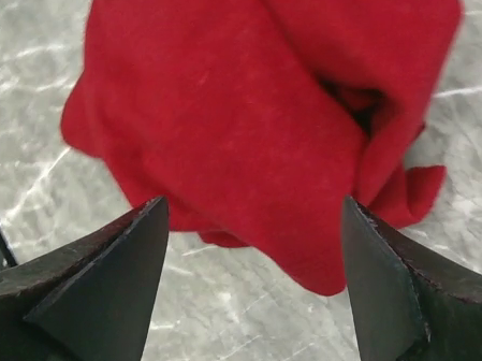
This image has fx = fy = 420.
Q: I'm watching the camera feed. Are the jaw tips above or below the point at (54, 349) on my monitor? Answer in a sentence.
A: In the picture, the jaw tips are above the point at (54, 349).
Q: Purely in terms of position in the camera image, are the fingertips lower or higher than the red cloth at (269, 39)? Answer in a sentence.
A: The fingertips are lower in the camera image.
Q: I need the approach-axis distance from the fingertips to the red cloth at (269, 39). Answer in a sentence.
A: Depth-wise, along the approach, the red cloth at (269, 39) lies in front of the fingers by 8.0 centimetres.
